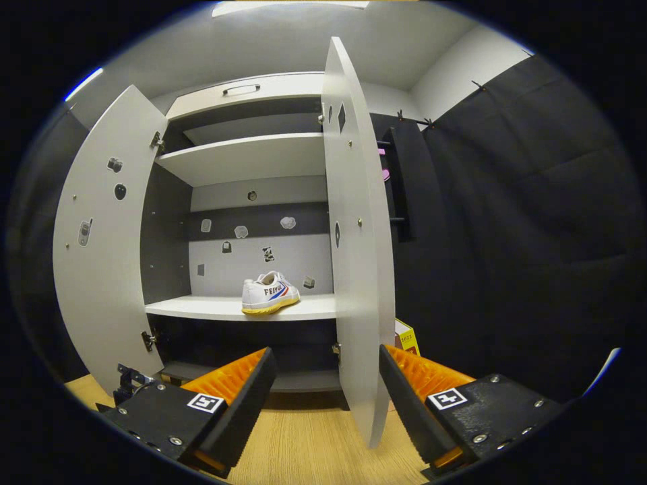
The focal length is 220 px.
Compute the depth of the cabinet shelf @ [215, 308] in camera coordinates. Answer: I'd say 44.8 centimeters.
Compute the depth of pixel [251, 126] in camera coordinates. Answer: I'd say 60.2 centimeters.
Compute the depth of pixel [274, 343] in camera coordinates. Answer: I'd say 62.6 centimeters.
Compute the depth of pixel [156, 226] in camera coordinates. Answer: I'd say 47.1 centimeters.
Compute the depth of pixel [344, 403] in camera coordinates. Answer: I'd say 41.4 centimeters.
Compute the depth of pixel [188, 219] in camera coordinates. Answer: I'd say 66.7 centimeters.
